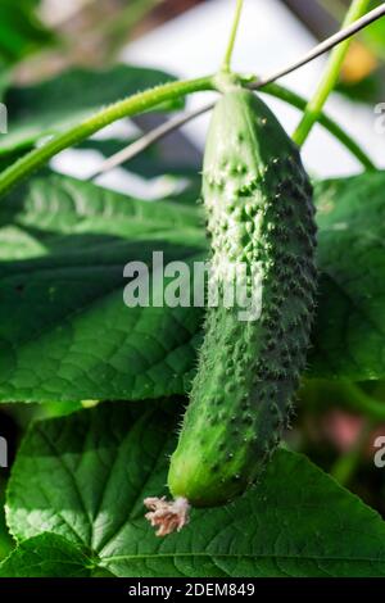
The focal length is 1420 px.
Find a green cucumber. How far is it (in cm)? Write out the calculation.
Location: (235, 345)
Endpoints: (220, 503), (270, 110)
Size in pixels = √((270 − 220)² + (503 − 110)²) = 396 px
Physical size ≈ 10.6 cm
Distance = focal length × physical size ÷ size in pixels = 1420 × 10.6 ÷ 396 = 38.0 cm
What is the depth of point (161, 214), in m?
0.530
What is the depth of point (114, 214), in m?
0.532
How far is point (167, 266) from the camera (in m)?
0.472
